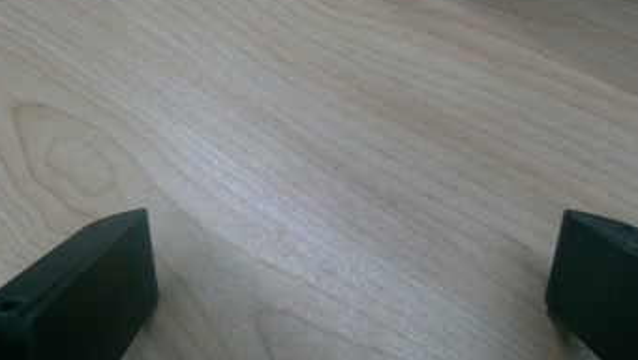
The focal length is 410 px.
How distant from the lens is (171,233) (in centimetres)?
9.8

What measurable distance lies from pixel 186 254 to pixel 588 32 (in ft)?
0.455

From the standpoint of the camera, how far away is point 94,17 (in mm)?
136

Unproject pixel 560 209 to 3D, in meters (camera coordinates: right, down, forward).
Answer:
(0.060, 0.007, 0.101)

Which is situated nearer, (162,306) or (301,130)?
(162,306)

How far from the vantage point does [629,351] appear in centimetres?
6.5

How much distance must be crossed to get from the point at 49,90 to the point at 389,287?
0.112 meters

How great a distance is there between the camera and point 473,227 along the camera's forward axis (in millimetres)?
99

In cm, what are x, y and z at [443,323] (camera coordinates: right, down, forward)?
(2.7, 3.1, 8.8)

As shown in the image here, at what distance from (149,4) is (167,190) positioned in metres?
0.074

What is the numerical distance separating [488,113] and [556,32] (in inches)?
1.69

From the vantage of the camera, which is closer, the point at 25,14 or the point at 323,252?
the point at 323,252

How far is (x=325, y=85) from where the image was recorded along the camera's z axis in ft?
0.397

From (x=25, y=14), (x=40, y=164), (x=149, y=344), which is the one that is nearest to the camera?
(x=149, y=344)

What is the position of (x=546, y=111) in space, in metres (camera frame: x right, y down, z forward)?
(0.065, -0.019, 0.117)

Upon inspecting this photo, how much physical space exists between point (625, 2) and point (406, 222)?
114mm

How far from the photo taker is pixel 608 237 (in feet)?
0.226

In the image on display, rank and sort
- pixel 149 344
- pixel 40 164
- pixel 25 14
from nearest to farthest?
1. pixel 149 344
2. pixel 40 164
3. pixel 25 14

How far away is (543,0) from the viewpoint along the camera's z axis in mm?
140

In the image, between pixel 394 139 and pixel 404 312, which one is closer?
pixel 404 312

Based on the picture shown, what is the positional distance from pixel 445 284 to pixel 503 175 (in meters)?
0.034

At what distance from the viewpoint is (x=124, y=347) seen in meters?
0.072

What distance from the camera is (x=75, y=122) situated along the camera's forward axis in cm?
11.4
